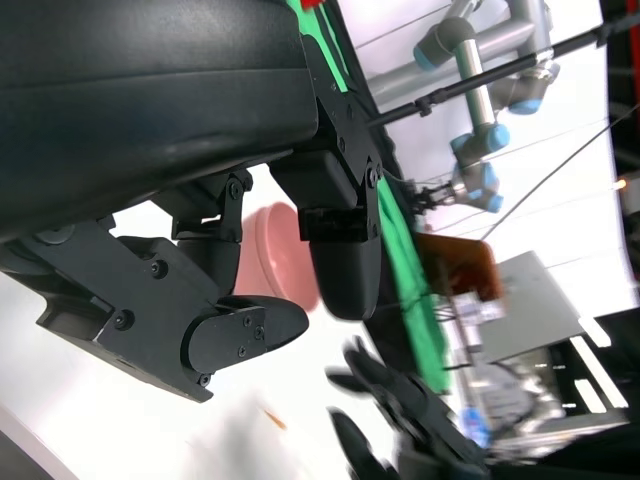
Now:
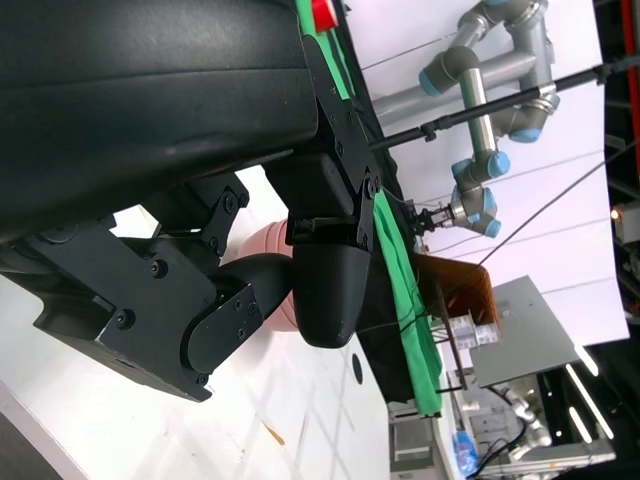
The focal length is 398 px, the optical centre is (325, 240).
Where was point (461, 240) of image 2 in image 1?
[463, 217]
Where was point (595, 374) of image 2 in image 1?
[604, 345]
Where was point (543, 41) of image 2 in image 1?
[541, 7]
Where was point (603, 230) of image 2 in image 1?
[607, 201]
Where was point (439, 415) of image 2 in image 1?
[447, 393]
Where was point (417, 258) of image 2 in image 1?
[419, 237]
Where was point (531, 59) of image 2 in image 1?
[529, 27]
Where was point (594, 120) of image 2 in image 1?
[596, 87]
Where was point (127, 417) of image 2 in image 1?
[114, 410]
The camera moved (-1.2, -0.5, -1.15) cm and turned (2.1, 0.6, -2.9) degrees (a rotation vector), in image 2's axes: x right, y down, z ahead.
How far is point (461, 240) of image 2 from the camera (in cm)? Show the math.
Same point in image 1: (463, 217)
Lens distortion: small
With the camera's turn undone = (463, 217) rotated by (-2.1, -0.6, 2.9) degrees = (459, 239)
Shift in x = 459 − 461 = -2 px, too small to triangulate
Depth ≈ 210.4 cm
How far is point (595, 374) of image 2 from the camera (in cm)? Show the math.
Same point in image 1: (604, 345)
Lens distortion: small
With the camera's turn undone = (604, 345) rotated by (-2.1, -0.6, 2.9) degrees = (595, 374)
Shift in x = 595 − 595 = 0 px, too small to triangulate
Depth ≈ 409.9 cm
